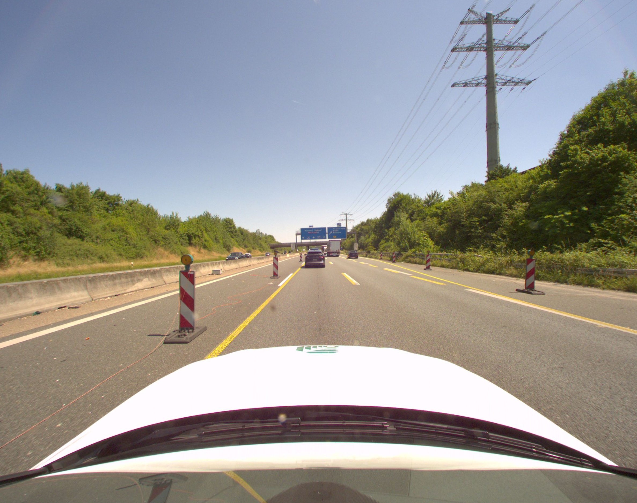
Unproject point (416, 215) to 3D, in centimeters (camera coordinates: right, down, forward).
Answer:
(1766, -652, 4735)

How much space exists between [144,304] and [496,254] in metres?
22.8

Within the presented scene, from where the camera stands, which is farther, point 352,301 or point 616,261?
point 616,261

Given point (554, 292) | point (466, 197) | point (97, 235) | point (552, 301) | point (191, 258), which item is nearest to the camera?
point (552, 301)

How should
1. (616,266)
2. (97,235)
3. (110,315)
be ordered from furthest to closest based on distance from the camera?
(97,235), (616,266), (110,315)

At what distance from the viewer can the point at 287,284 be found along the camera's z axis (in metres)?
11.7

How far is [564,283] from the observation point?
37.7ft

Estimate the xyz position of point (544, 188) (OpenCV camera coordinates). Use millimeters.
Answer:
(15034, -4157, 17581)

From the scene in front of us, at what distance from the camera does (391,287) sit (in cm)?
1073

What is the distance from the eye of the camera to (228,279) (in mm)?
14265

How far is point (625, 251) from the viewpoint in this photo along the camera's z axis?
477 inches

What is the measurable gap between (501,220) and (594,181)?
7758 mm

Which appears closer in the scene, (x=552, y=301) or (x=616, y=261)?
(x=552, y=301)

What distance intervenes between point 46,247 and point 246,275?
26.9 meters

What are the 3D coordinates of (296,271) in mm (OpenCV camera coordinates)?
(-1644, 1444, 19299)

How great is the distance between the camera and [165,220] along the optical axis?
5856cm

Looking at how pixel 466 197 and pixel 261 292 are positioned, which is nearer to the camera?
pixel 261 292

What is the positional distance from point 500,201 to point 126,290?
1099 inches

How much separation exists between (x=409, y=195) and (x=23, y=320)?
5823 cm

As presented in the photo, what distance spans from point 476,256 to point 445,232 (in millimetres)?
12355

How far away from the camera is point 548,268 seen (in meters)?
13.0

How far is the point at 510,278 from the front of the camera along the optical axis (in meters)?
13.7

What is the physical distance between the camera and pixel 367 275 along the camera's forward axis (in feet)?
50.7
